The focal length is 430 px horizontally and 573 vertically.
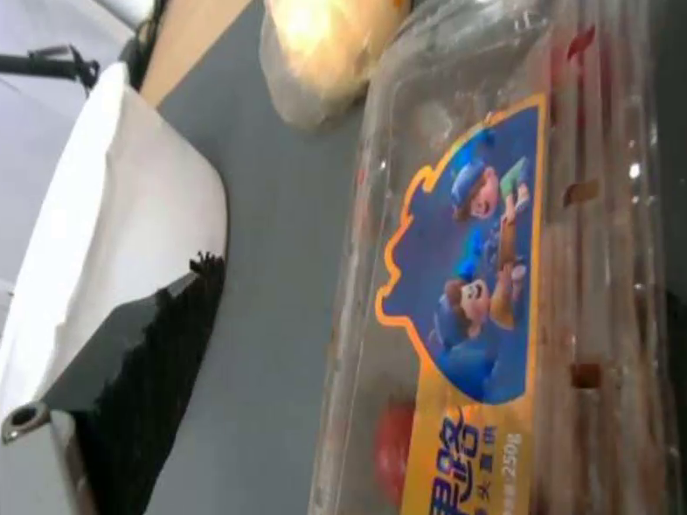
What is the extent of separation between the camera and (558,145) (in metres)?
0.111

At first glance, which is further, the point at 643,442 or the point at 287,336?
the point at 287,336

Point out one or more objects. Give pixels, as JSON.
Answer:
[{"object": "clear tray", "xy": [504, 247]}]

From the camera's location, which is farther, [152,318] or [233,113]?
[233,113]

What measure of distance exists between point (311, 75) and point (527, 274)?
150mm

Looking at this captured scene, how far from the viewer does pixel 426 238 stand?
0.434 feet

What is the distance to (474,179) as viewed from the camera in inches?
4.94

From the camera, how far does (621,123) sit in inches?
4.10

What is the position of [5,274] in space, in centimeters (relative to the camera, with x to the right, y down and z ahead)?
(-72.1, 2.7, 94.3)

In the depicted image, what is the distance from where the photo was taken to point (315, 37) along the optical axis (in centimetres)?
21.0

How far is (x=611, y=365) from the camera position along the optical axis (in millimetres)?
90

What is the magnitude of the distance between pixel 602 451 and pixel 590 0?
92mm

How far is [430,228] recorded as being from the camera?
0.436ft

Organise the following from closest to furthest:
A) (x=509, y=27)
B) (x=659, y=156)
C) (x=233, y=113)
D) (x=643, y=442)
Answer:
(x=643, y=442) < (x=659, y=156) < (x=509, y=27) < (x=233, y=113)

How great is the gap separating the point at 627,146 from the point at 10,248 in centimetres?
116.9

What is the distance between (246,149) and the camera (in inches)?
12.58

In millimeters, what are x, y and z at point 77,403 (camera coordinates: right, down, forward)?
(-45, 19, 74)
